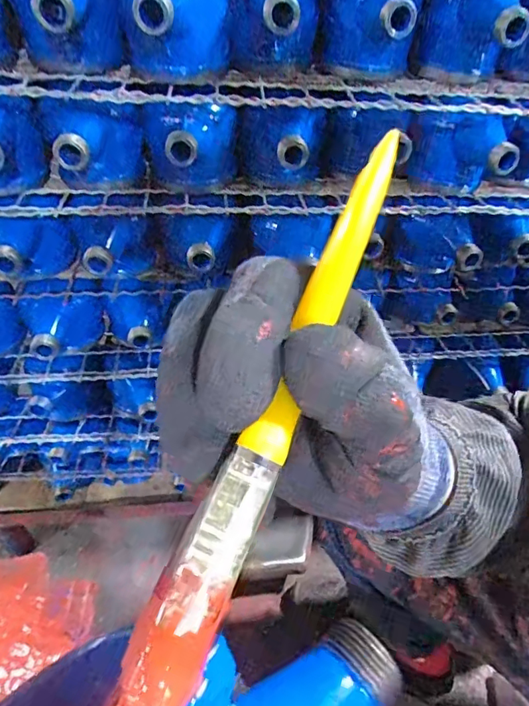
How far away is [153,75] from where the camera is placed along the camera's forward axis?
379 millimetres

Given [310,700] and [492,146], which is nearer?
[310,700]

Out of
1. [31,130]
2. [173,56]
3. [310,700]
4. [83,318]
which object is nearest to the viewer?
[310,700]

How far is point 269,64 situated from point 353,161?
11.6 centimetres

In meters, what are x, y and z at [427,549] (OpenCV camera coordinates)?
(0.087, 0.105, 0.257)

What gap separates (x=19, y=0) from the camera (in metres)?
0.359

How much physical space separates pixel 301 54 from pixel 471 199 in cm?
21.5

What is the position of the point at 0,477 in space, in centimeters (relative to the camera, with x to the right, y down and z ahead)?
(-34.1, 16.2, 65.9)

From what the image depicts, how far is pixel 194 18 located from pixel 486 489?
374 millimetres

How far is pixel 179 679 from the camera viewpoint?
0.352 feet

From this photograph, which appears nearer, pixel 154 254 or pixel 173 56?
pixel 173 56

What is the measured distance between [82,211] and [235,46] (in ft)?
0.603

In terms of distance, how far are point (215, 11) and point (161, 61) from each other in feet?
0.181

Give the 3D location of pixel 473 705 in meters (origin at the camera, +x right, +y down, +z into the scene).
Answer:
(0.273, 0.458, 0.625)

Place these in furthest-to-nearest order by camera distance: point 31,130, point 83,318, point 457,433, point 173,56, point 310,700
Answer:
point 83,318 → point 31,130 → point 173,56 → point 457,433 → point 310,700

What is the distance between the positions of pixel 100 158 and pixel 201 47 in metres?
0.132

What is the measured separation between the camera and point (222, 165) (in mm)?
447

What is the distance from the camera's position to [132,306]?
53.2cm

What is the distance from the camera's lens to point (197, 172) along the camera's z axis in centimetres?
44.1

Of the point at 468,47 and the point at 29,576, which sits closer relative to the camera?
the point at 468,47

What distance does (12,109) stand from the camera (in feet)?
1.318

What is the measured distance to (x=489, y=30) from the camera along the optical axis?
1.229ft

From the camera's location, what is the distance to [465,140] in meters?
0.418
